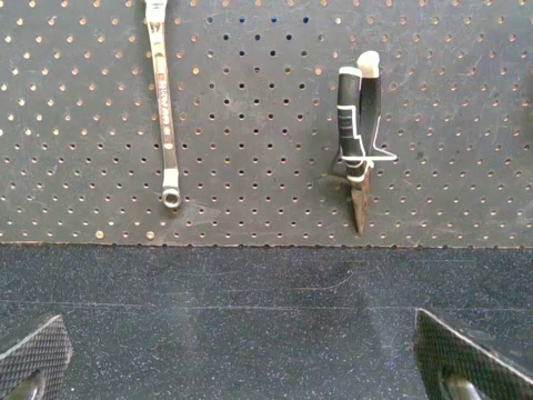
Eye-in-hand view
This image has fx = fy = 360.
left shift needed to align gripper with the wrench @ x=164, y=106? yes
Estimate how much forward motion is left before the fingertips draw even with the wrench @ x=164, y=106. about 238 millimetres
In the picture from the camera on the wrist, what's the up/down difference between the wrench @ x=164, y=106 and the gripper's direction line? up: 9 millimetres
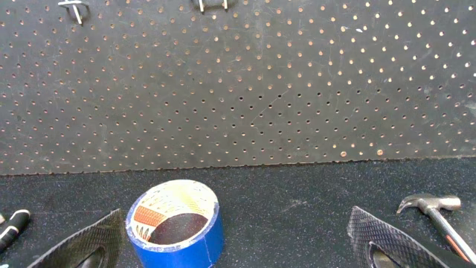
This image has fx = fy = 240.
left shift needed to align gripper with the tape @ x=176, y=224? yes
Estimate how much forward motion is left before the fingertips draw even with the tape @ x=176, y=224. about 138 millimetres
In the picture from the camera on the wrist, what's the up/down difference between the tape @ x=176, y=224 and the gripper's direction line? down: 164 millimetres
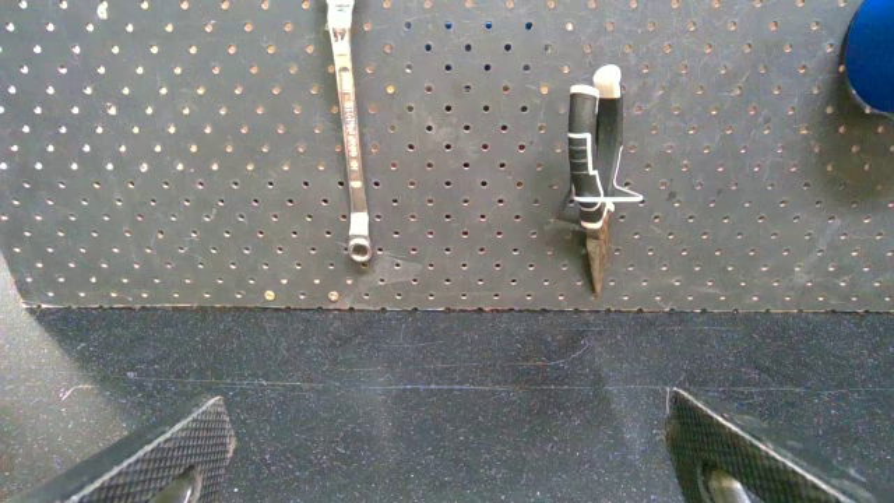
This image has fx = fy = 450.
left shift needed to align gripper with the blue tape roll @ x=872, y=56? no
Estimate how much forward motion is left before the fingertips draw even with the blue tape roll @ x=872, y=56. about 248 millimetres
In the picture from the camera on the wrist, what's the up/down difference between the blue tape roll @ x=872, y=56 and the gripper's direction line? up: 58 millimetres
